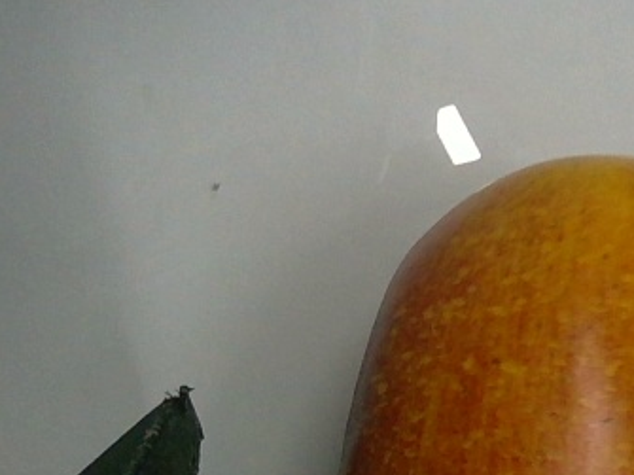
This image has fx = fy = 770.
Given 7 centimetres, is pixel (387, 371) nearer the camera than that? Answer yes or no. no
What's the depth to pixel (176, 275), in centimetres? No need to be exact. Looks like 16 centimetres.
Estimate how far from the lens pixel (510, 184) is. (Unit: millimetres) Roughly 109 millimetres from the viewpoint.
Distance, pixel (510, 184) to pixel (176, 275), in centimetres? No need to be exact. 8 centimetres
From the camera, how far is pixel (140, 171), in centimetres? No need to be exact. Roughly 17 centimetres.
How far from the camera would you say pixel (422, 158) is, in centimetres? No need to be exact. Around 17 centimetres.
